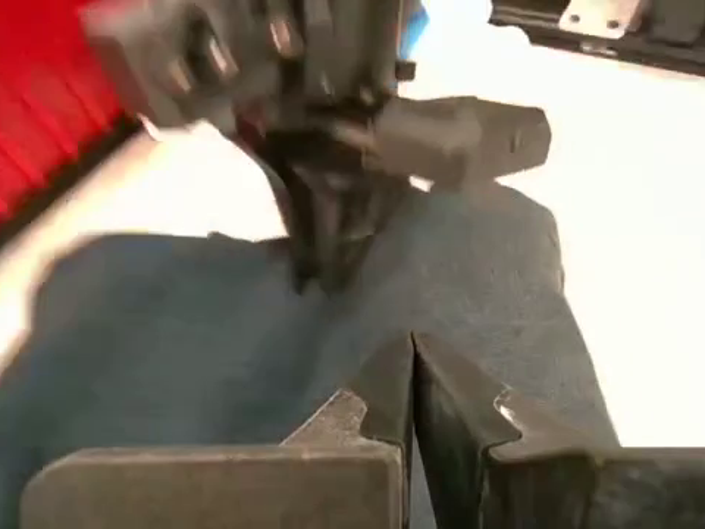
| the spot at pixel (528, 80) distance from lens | 0.383m |
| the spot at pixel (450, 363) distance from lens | 0.085m |
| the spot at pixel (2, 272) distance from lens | 0.342m |
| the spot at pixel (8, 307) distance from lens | 0.321m |
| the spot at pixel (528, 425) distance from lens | 0.062m |
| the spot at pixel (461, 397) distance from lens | 0.071m |
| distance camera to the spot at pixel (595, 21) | 0.379m |
